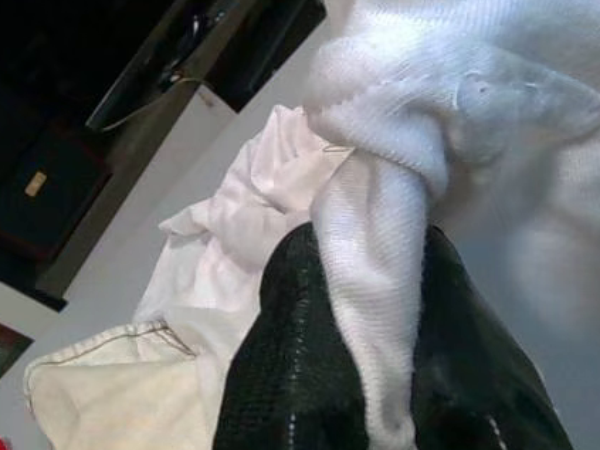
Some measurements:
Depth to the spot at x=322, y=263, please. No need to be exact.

The camera is 3 in from the spot at x=322, y=263.

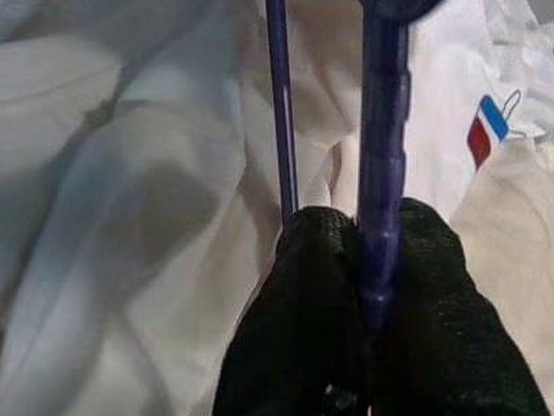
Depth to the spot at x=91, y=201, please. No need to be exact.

The camera is 5 in from the spot at x=91, y=201.

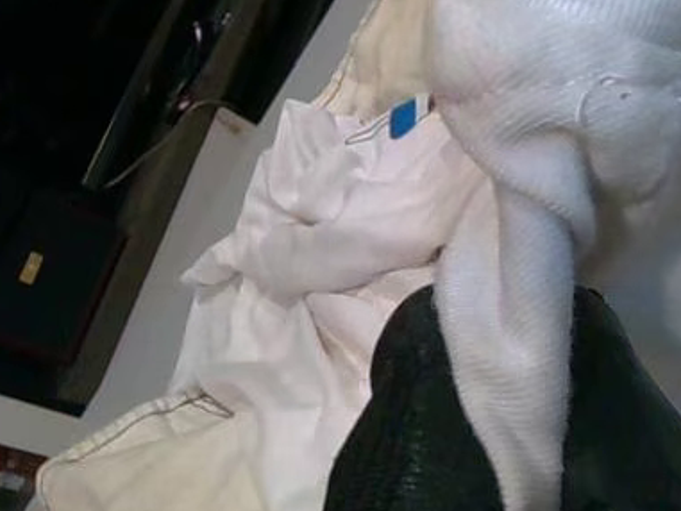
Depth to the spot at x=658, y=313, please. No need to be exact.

The camera is 4 in from the spot at x=658, y=313.

